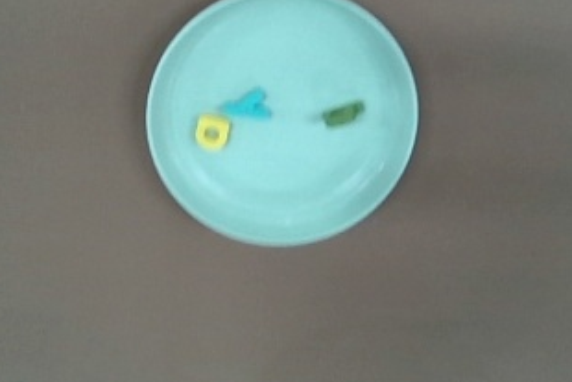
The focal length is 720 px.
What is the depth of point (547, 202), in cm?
58.7
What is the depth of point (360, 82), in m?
0.535
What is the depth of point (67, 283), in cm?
58.5
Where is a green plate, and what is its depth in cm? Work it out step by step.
Location: (358, 183)
Edges: (146, 116), (417, 116)
Size in pixels = 417 − 146 = 271 px
Real size ≈ 19.9 cm
Depth = focal length × real size ÷ size in pixels = 720 × 19.9 ÷ 271 = 52.9 cm
